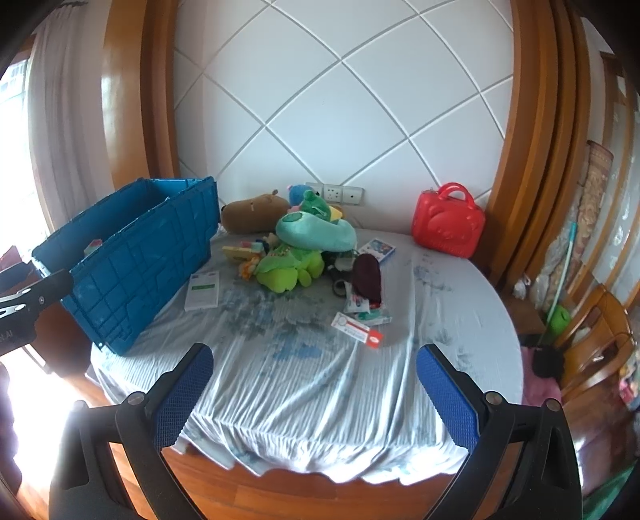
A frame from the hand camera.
Relative to the camera, the surface at (230,120) sits at a depth of 87 centimetres.
Relative to the camera, the surface at (271,474) sits at a depth of 80 centimetres.
Relative to the camera, the surface at (235,373) sits at a depth of 52 centimetres.
